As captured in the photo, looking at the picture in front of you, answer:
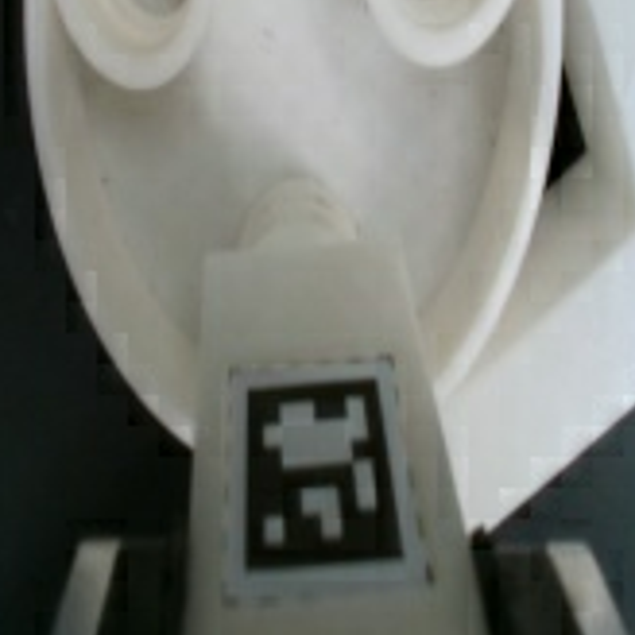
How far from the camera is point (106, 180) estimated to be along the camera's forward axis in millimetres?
136

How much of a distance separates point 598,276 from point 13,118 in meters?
0.136

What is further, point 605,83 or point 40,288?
point 40,288

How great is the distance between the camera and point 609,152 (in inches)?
5.24

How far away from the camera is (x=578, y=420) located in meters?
0.134

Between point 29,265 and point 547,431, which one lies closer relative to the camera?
point 547,431

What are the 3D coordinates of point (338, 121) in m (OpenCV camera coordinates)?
(0.005, -0.025, 0.140)

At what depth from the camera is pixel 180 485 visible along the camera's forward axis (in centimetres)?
17.2

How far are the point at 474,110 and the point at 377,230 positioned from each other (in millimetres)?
27

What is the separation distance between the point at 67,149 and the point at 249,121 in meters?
0.040

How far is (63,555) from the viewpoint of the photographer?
17.7 centimetres

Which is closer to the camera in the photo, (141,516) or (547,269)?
(547,269)

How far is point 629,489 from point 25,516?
169 millimetres

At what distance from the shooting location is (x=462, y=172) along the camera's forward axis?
0.141m

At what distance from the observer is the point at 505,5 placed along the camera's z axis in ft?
0.378

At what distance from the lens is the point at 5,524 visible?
0.575ft

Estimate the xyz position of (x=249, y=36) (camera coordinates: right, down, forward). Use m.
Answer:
(-0.015, -0.035, 0.135)
